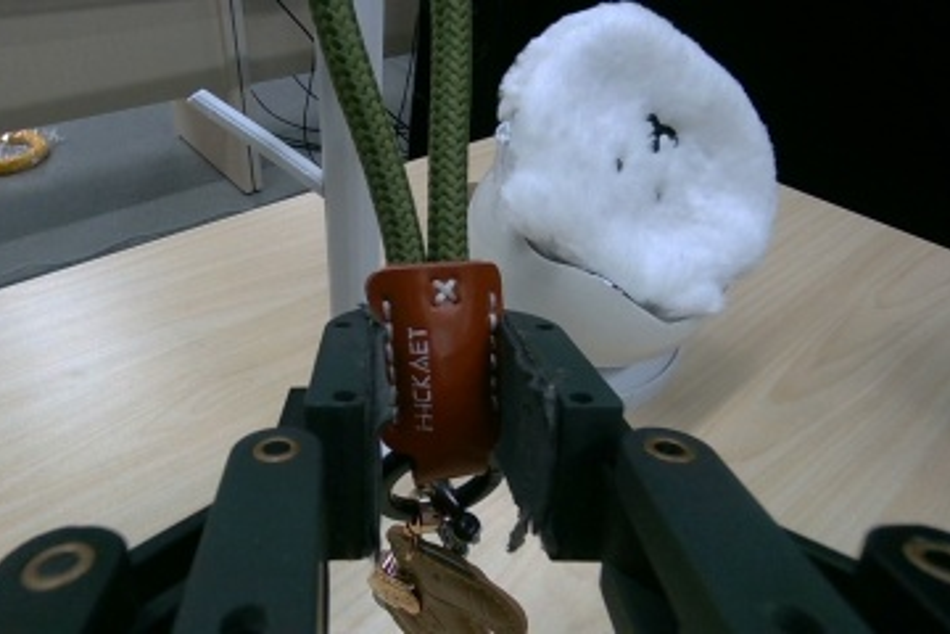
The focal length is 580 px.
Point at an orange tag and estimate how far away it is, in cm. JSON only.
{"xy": [436, 307], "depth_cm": 9.5}
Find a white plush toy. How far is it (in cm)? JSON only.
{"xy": [626, 196], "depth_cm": 25.7}
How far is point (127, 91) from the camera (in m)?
1.366
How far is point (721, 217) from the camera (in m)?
0.266
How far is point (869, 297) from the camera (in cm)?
39.4
